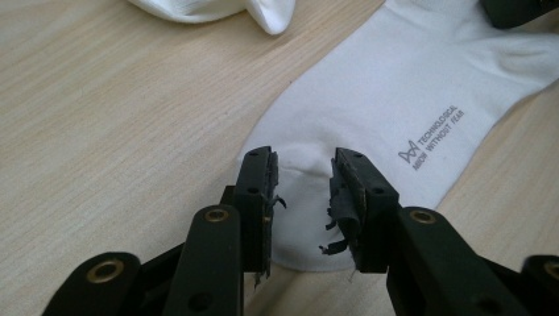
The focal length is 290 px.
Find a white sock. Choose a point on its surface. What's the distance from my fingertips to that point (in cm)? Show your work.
Where the fingertips would meet: at (304, 177), depth ≈ 11.4 cm
White sock: at (402, 99), depth ≈ 13.8 cm
Ahead = object depth - fingertip depth = 13.8 - 11.4 = 2.4 cm
Right of the fingertips ≈ 5.0 cm
Down from the fingertips ≈ -3.6 cm
Total distance = sqrt(ahead^2 + right^2 + down^2) = sqrt(2.4^2 + 5.0^2 + (-3.6)^2) = 6.6 cm
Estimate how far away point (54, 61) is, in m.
0.126
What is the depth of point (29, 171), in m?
0.108
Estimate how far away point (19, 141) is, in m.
0.111
